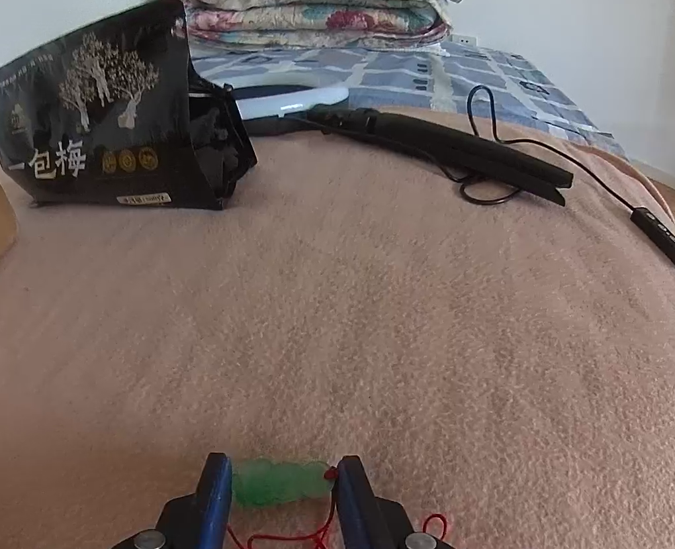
What is the depth value of the green carved pendant (inches)? Roughly is fine.
about 5 inches

What's the depth of pixel (421, 340) in this frame (inches)? Roughly is fine.
about 7 inches

Point to any blanket.
(341, 329)

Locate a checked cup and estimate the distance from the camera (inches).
checked cup not visible

Please report the distance between the lens and the black snack bag at (102, 137). I need it in inches. Roughly is fine.
about 10 inches

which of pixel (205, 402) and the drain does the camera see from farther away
drain not visible

Locate the black hair straightener and estimate the distance from the camera (inches).
(466, 153), 12 inches

